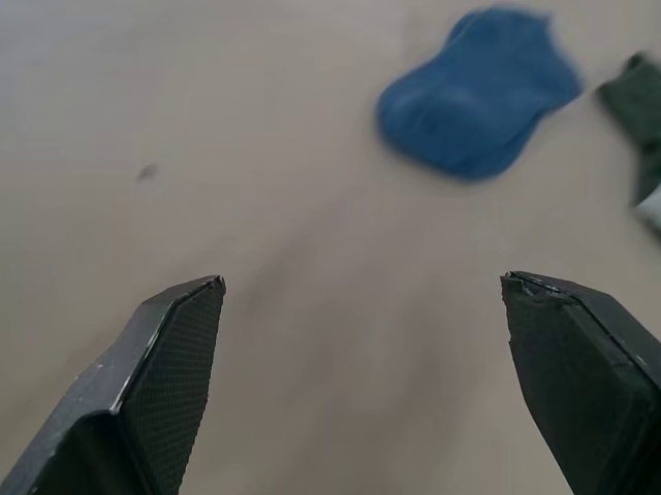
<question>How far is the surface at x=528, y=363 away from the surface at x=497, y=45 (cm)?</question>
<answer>26.6 centimetres</answer>
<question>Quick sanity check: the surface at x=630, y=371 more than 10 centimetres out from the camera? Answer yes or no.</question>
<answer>No</answer>
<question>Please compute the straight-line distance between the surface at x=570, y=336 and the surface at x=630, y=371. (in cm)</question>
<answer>1.2 centimetres</answer>
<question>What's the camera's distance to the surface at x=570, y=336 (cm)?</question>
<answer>7.0 centimetres</answer>
